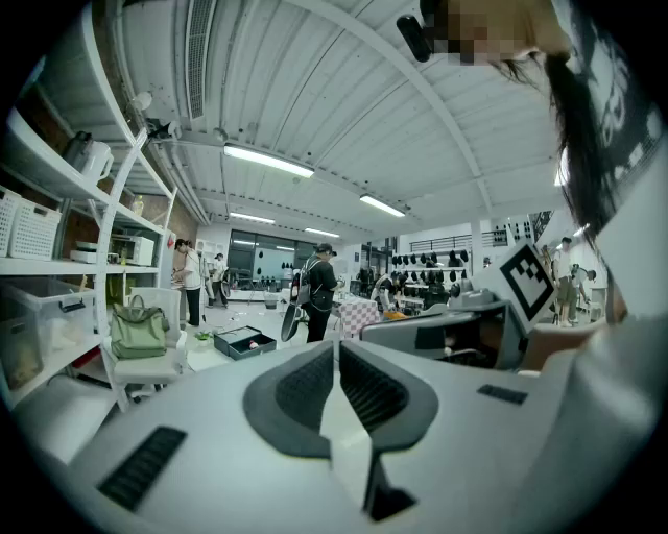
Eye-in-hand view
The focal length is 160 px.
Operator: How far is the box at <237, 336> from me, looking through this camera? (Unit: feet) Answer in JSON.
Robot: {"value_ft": 2.4}
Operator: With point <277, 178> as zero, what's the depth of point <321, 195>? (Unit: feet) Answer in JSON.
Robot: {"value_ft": 1.8}
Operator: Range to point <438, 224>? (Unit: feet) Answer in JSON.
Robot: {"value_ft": 11.8}
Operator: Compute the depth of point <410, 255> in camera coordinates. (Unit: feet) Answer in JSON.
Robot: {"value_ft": 12.3}
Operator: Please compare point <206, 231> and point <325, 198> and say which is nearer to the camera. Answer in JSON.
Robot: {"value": "point <325, 198>"}
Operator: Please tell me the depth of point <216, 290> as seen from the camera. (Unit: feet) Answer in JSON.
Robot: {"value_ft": 11.8}
